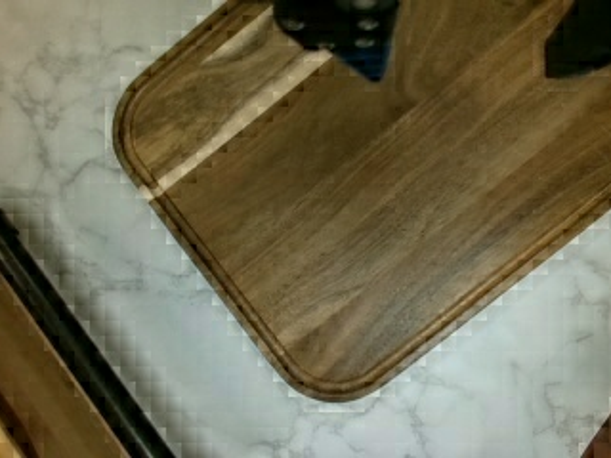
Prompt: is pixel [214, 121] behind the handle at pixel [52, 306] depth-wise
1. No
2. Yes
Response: 2

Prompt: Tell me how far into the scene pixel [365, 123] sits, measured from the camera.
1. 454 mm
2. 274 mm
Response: 1

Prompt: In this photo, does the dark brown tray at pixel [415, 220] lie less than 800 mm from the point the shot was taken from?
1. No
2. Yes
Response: 2

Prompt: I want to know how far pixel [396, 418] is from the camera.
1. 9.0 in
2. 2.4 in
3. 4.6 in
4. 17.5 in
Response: 4

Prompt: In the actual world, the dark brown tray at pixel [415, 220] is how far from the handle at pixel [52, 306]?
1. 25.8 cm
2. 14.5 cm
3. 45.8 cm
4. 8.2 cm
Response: 1

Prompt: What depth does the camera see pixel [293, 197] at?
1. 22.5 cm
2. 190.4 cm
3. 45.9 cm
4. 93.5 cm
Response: 3

